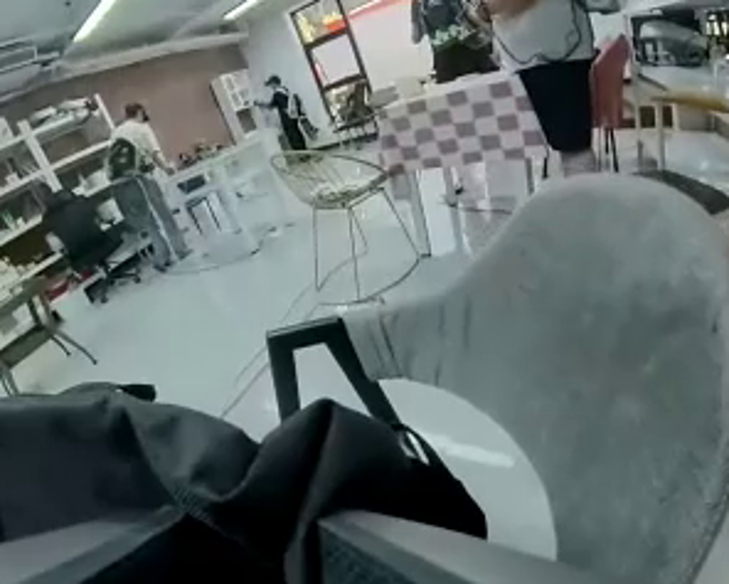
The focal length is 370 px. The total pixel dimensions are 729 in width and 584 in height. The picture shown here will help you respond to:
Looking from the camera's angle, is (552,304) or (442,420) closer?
(552,304)

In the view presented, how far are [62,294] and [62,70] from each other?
2.714m

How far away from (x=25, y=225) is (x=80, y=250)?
0.619 meters

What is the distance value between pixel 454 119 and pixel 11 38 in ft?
13.084

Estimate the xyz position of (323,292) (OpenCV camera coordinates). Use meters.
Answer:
(-0.212, -0.001, 1.990)

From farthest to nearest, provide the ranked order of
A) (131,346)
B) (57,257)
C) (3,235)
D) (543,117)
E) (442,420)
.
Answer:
(57,257) > (3,235) > (131,346) > (543,117) > (442,420)

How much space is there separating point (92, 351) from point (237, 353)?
4.385 ft

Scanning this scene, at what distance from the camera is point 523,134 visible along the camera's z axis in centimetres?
150.8

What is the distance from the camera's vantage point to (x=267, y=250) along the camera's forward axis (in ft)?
9.176

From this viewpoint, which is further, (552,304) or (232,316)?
(232,316)

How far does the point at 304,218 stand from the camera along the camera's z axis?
3200mm

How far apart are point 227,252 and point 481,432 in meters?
2.527

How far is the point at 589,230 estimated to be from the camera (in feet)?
0.844

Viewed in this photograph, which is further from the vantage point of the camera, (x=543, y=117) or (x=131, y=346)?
(x=131, y=346)

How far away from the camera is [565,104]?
143.9cm

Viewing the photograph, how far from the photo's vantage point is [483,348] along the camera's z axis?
1.228 ft

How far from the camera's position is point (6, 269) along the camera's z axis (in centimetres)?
234.8

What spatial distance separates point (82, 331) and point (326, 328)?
298.4 cm

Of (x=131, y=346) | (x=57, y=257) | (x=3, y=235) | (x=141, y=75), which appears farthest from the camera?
(x=141, y=75)

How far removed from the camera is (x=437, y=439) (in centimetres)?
117.0

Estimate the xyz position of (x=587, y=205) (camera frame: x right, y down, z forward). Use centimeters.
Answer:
(16.0, -6.1, 26.2)

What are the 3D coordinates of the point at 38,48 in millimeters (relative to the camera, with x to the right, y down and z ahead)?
(-3105, -2689, 2509)

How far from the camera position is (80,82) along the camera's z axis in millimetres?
3340
